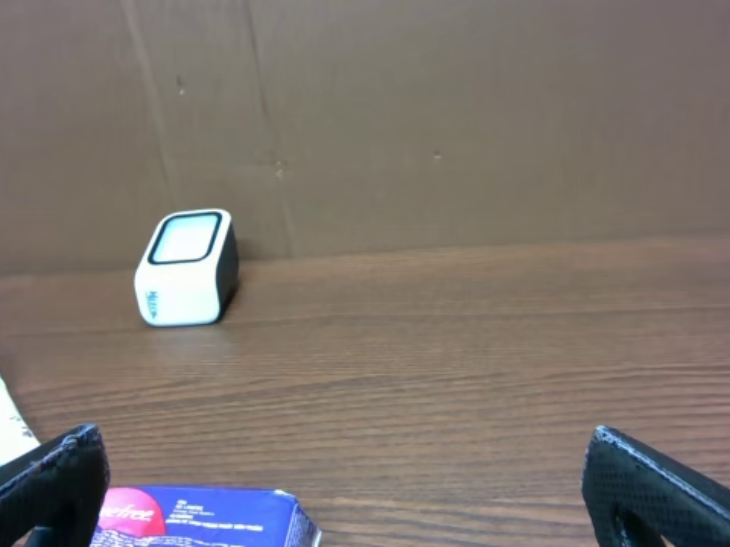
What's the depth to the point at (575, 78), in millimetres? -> It's 529 mm away.
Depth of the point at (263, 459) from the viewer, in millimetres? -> Its depth is about 333 mm.
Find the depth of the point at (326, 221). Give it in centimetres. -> Its depth is about 62.5 cm.
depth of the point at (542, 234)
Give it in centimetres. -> It's 60.5 cm away.
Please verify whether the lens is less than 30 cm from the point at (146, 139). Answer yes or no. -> No.
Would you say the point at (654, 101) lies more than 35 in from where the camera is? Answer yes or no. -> No.
